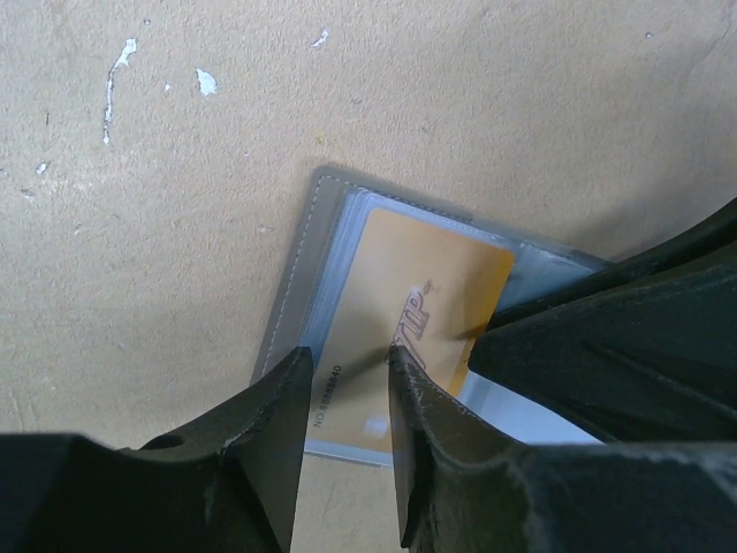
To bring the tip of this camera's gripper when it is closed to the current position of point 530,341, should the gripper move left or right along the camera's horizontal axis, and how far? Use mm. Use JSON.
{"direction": "right", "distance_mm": 55}

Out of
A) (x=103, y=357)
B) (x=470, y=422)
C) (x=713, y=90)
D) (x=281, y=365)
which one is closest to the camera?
(x=470, y=422)

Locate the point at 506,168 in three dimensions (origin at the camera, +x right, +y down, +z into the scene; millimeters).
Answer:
(47, -40, 160)

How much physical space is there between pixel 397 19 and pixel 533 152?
6.5cm

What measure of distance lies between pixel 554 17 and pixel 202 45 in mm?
114

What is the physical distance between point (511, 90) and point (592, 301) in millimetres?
78

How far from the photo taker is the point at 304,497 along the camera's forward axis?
0.592 feet

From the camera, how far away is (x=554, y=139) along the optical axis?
161 millimetres

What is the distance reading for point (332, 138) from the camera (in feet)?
0.472

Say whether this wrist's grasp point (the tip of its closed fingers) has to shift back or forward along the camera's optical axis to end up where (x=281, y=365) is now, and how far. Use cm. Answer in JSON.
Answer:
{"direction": "back", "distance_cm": 2.9}

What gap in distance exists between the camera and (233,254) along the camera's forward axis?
14.7 centimetres

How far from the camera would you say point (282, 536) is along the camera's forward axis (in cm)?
9.2

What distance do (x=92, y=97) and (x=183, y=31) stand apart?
32 mm

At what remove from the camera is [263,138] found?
139 mm

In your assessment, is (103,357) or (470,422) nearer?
(470,422)

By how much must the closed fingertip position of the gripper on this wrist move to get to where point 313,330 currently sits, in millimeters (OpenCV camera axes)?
(-12, -8, 5)

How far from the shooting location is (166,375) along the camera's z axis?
153 mm

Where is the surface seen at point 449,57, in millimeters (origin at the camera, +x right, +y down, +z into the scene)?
(25, -73, 145)

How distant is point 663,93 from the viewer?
166 millimetres

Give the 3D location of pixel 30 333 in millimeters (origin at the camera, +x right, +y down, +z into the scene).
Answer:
(-108, 17, 140)

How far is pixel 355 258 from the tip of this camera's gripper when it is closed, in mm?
32

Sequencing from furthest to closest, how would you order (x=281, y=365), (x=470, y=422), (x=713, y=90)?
1. (x=713, y=90)
2. (x=281, y=365)
3. (x=470, y=422)

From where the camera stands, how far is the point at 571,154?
16.4cm

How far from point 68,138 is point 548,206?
0.160 m

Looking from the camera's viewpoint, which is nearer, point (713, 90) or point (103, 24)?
point (103, 24)

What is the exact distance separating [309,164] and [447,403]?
0.089 meters
